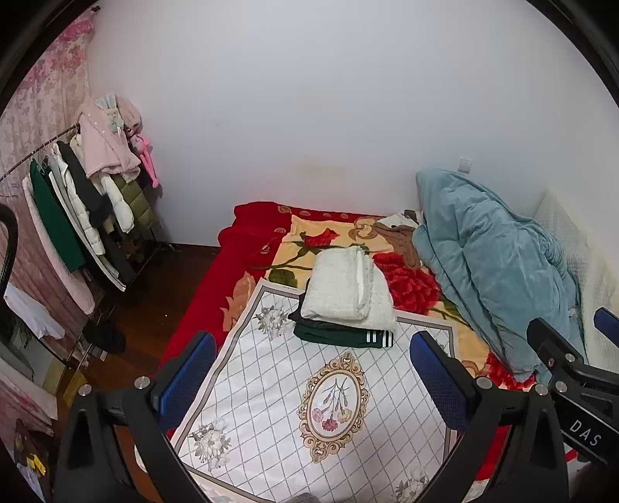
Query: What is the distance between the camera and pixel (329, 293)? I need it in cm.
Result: 67.8
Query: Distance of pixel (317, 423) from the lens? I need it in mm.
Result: 541
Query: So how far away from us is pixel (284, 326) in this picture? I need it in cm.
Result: 77.5
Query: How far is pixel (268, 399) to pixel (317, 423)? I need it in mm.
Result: 159
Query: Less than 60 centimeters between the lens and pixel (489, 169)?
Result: No.
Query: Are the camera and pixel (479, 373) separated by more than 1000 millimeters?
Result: No.
